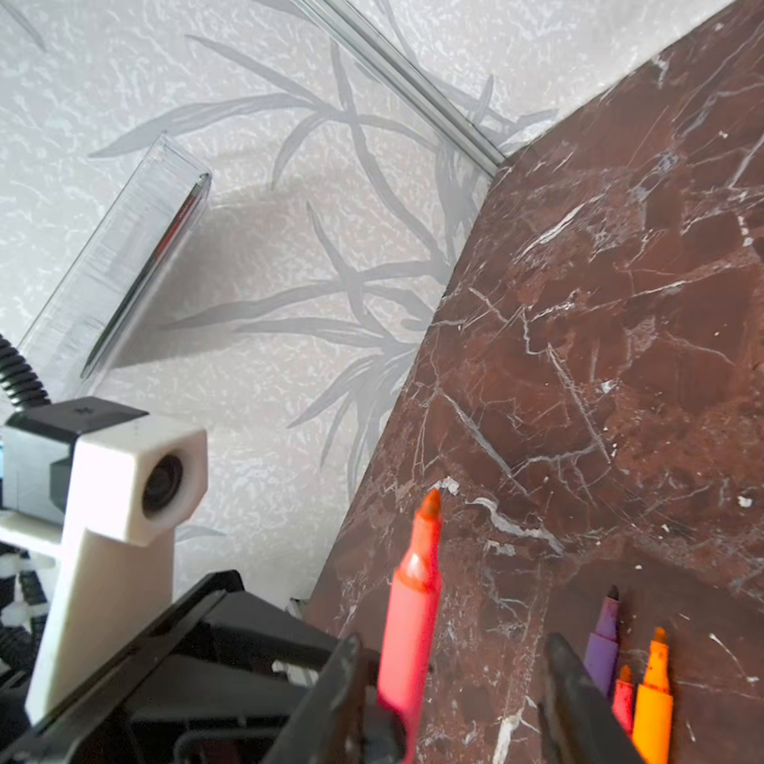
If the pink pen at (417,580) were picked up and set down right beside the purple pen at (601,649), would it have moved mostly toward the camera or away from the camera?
Away from the camera

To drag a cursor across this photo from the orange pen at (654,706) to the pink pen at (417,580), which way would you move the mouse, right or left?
Left

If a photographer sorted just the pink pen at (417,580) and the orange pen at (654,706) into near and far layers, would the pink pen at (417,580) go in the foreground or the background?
The foreground

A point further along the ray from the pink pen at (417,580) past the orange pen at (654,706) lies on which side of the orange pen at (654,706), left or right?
Right

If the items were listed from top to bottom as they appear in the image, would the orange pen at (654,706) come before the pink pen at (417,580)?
No

